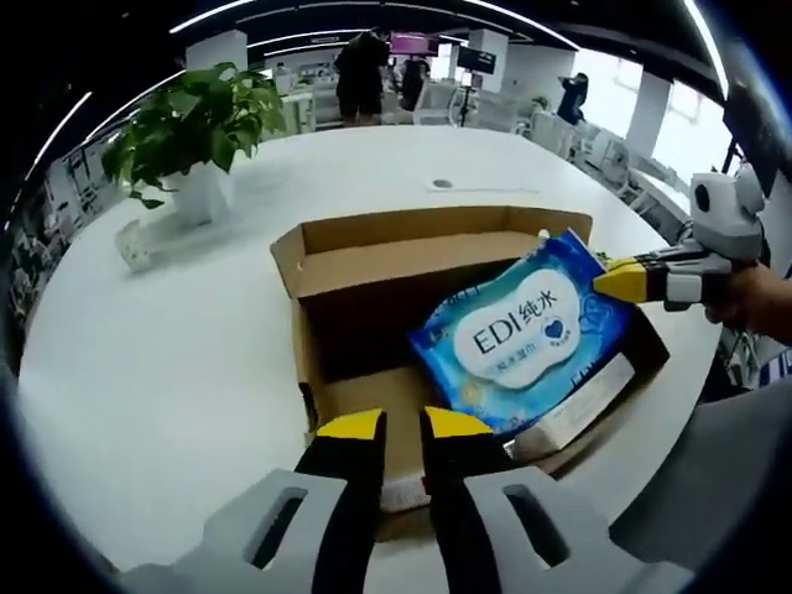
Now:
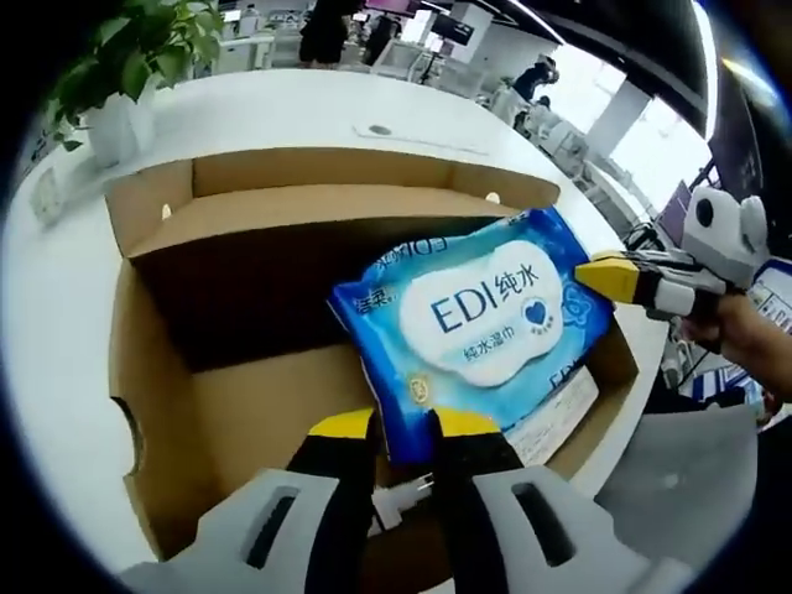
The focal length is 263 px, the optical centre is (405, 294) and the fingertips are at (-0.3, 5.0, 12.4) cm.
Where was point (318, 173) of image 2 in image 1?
[396, 232]
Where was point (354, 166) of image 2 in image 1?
[425, 223]
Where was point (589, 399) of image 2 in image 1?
[625, 380]
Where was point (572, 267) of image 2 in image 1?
[590, 281]
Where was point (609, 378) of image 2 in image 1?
[643, 364]
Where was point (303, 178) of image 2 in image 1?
[385, 237]
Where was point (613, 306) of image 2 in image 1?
[636, 306]
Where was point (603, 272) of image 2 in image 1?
[616, 280]
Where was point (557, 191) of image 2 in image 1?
[591, 221]
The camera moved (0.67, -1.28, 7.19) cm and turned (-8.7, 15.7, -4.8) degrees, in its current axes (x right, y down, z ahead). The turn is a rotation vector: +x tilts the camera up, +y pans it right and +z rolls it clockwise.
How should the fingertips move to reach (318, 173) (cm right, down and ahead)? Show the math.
Match in image 1: (396, 232)
Lens distortion: too large to triangulate
Depth ≈ 23.1 cm
Right of the camera ≈ -8.7 cm
Down from the camera ≈ -12.0 cm
Offset = (right, down, depth) - fingertips = (-8.7, -12.0, 23.1) - (-0.3, 5.0, 12.4) = (-8.4, -17.0, 10.7) cm
Between the fingers? no
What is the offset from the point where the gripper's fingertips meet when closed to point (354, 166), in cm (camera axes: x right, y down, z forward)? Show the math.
Match in image 1: (425, 223)
Lens distortion: too large to triangulate
Depth ≈ 24.5 cm
Right of the camera ≈ -5.3 cm
Down from the camera ≈ -13.2 cm
Offset = (right, down, depth) - fingertips = (-5.3, -13.2, 24.5) - (-0.3, 5.0, 12.4) = (-5.0, -18.2, 12.1) cm
Between the fingers? no
